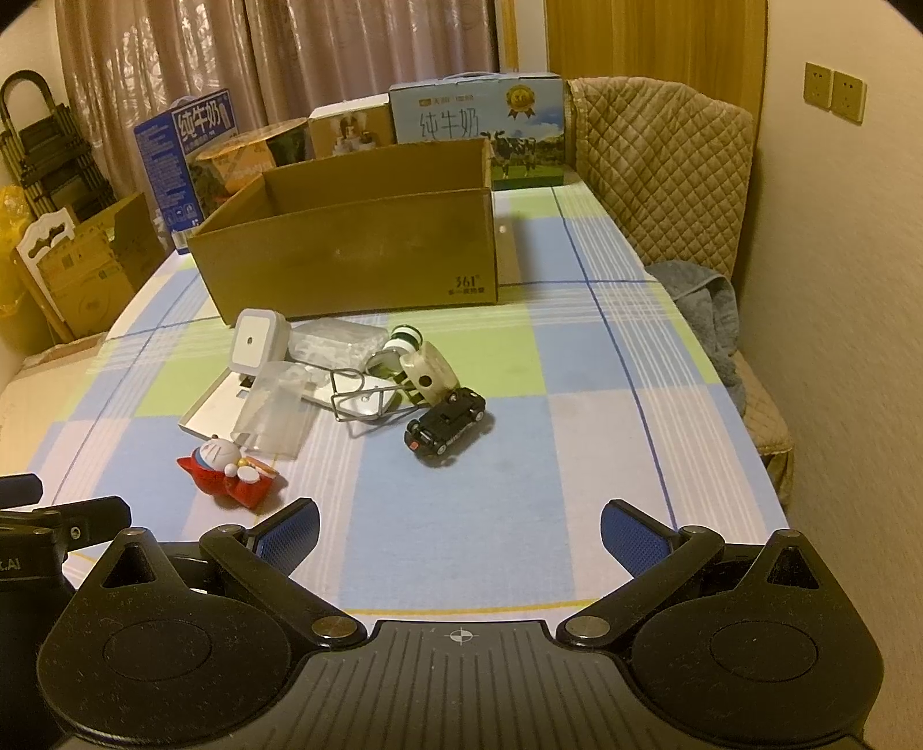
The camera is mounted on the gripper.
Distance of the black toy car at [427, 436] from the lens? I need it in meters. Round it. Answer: ~0.31 m
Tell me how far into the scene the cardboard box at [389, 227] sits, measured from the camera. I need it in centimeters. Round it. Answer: ~38 cm
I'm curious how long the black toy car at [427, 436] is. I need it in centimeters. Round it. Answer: ~7 cm
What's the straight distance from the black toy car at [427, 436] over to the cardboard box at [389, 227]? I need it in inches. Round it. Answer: ~8 in
